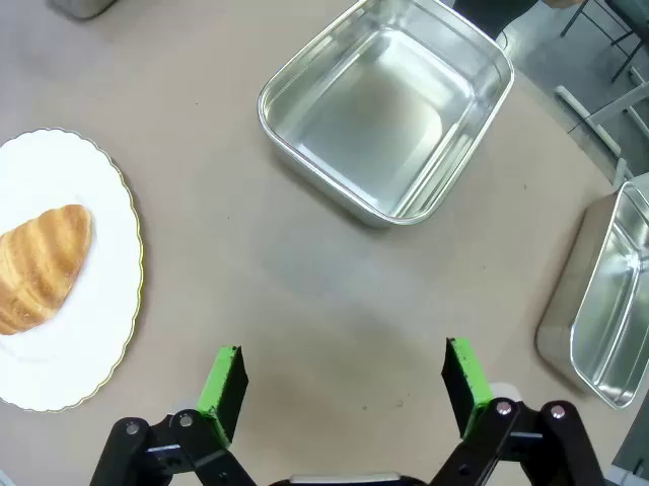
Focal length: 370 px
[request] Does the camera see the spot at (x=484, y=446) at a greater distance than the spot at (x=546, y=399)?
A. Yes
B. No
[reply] B
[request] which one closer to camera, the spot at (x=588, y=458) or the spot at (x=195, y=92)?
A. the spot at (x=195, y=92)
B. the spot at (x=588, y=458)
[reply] B
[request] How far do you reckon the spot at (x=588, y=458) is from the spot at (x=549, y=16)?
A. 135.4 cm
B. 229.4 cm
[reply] B
